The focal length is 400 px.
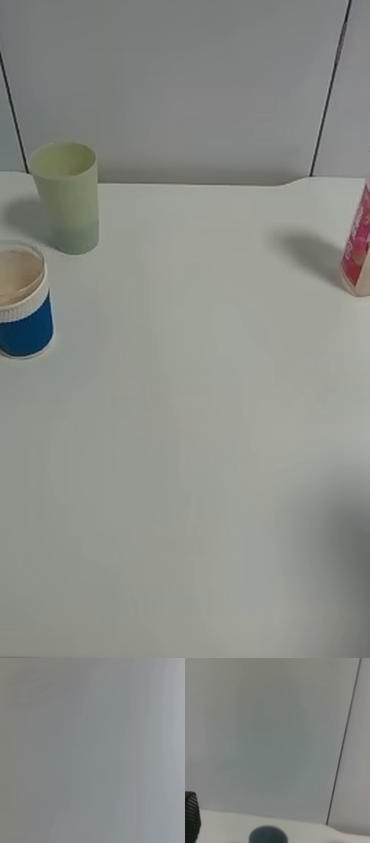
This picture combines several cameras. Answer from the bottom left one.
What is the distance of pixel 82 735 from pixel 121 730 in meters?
0.045

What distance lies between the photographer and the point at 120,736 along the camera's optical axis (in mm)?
438

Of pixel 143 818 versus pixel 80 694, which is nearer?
pixel 143 818

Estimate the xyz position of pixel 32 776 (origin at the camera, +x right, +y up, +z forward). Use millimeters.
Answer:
(-62, -27, 419)

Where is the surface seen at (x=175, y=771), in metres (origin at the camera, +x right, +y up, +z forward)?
(0.084, -0.021, 0.400)

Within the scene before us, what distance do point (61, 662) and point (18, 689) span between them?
6.9 centimetres

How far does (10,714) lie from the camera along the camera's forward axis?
0.479 meters

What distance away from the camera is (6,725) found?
469 millimetres

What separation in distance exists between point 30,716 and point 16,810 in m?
0.124

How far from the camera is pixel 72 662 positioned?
526 millimetres

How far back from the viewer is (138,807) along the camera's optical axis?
1.246 ft

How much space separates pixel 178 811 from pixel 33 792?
14.5 cm

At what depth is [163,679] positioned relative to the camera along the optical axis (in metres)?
0.485

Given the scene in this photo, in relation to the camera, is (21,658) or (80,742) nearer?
(80,742)

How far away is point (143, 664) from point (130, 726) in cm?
10.5

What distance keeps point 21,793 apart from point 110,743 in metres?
0.107

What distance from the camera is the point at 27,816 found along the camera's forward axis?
1.278 feet

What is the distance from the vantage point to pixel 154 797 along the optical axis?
0.384m

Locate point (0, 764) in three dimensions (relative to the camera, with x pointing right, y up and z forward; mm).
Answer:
(-98, -15, 435)

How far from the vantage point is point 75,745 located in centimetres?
43.8

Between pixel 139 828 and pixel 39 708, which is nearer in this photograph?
pixel 139 828
